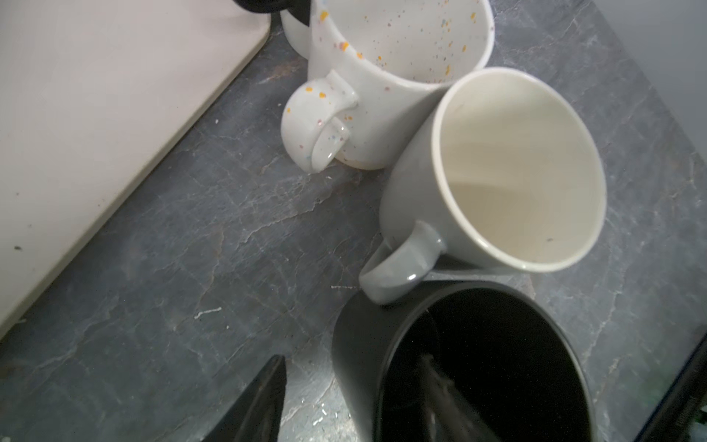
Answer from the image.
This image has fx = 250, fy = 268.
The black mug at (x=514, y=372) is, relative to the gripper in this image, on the right.
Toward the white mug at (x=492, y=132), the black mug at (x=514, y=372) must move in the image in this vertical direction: up.
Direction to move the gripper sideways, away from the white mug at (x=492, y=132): left.
